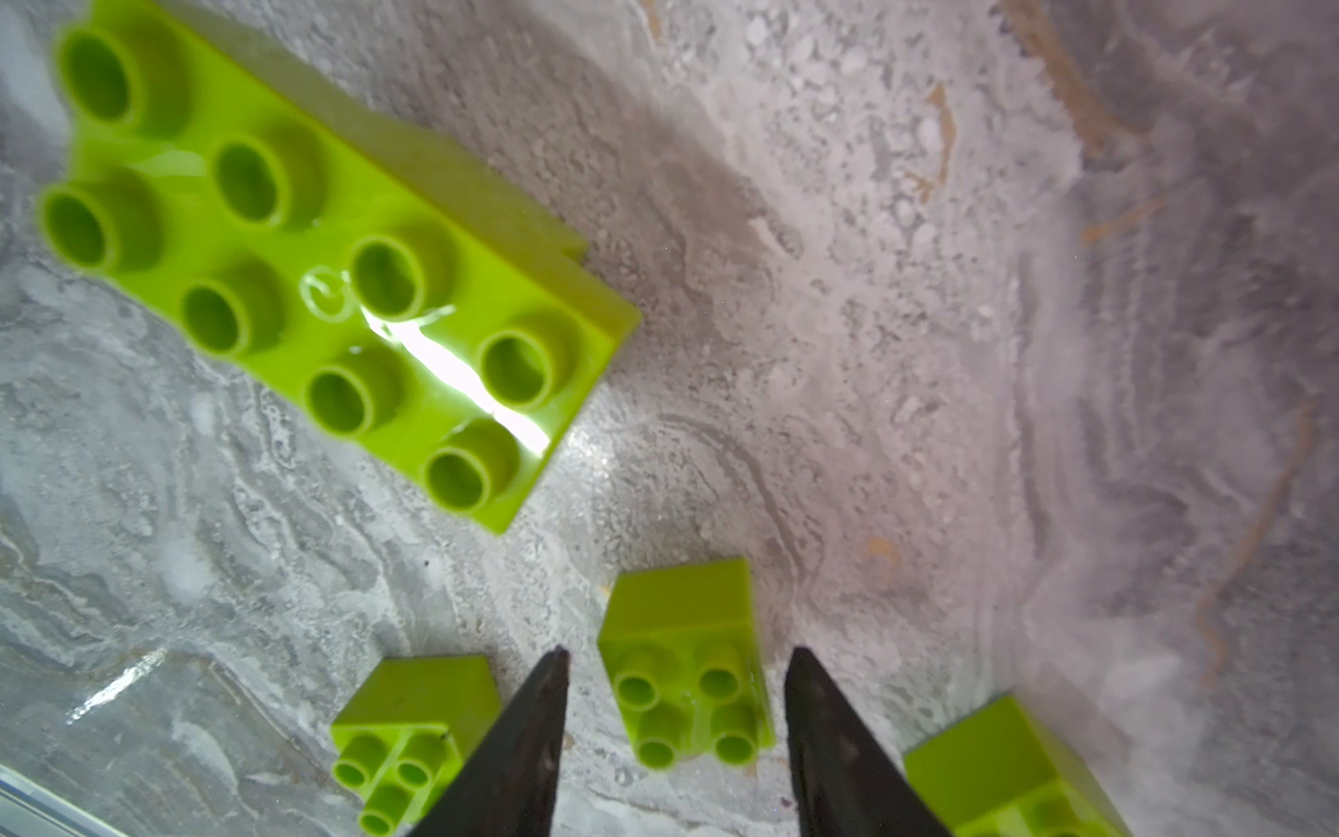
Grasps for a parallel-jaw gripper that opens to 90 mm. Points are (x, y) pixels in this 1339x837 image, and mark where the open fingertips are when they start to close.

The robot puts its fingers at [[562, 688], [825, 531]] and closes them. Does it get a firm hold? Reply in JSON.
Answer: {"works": true}

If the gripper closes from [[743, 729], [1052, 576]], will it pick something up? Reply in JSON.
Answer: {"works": false, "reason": "slips"}

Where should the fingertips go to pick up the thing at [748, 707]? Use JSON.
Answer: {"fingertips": [[584, 652], [812, 626]]}

